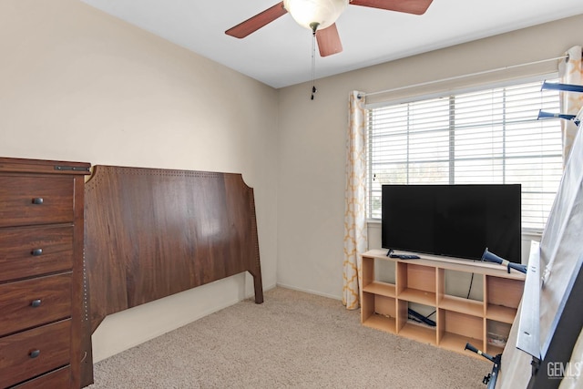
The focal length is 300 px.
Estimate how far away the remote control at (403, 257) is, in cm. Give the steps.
Edges: (389, 256), (420, 257)
Physical span across the line of sight ≈ 27.6 cm
Span in pixels = sqrt((420 - 389)^2 + (257 - 256)^2) = 31 px
Distance = focal length * physical span / span in pixels = 300 * 27.6 / 31 = 267.1 cm
